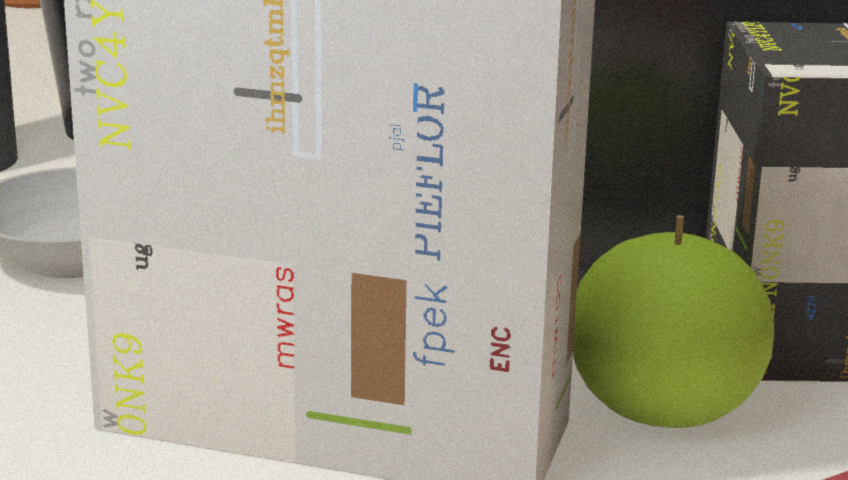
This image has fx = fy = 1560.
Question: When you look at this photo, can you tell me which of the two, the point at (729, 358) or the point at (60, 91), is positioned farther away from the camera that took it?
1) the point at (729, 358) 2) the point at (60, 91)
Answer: 2

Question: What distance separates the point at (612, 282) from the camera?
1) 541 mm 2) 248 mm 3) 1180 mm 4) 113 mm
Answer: 1

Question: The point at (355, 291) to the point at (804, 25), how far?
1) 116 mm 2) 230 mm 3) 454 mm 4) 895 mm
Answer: 2

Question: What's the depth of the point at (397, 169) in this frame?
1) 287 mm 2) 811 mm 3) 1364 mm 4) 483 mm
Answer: 4

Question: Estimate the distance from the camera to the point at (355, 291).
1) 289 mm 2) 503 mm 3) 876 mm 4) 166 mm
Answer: 2

